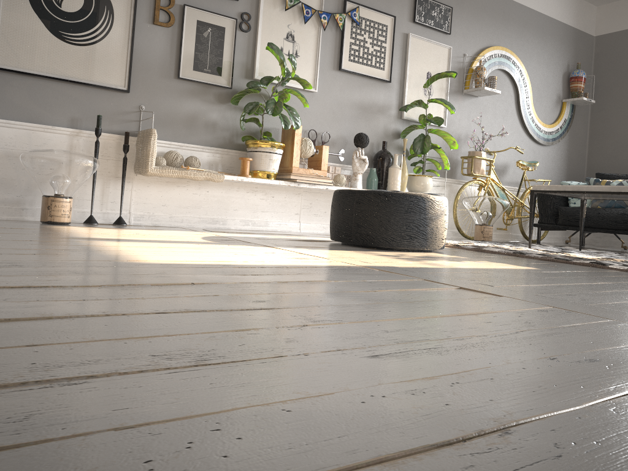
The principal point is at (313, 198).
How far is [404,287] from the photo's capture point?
1.61 metres

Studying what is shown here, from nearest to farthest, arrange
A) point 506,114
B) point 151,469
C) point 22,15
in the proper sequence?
point 151,469
point 22,15
point 506,114

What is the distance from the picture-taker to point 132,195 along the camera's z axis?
145 inches

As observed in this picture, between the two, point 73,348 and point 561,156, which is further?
point 561,156

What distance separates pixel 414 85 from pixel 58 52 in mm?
3066

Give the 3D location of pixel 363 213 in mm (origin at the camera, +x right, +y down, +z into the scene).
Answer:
(287, 84, 3119)

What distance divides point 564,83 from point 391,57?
9.15 feet

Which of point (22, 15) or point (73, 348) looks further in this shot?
point (22, 15)

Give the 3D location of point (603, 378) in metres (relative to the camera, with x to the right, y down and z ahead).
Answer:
(0.42, 0.26, 0.79)

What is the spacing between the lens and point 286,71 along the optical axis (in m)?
3.91

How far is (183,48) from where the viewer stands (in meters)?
3.84

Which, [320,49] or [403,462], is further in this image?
[320,49]

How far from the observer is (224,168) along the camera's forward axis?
160 inches

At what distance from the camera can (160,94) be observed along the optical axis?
3.78 meters

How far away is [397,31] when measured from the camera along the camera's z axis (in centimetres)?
500

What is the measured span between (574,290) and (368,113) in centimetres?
318

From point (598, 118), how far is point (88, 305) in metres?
7.04

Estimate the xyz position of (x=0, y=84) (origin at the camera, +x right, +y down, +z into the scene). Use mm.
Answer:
(-1875, -678, 3243)

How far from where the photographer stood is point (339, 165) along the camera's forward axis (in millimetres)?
4638

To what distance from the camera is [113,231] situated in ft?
9.69

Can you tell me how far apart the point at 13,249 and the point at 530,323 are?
5.28ft

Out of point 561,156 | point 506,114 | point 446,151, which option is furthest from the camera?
point 561,156

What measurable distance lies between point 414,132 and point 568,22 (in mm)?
2918
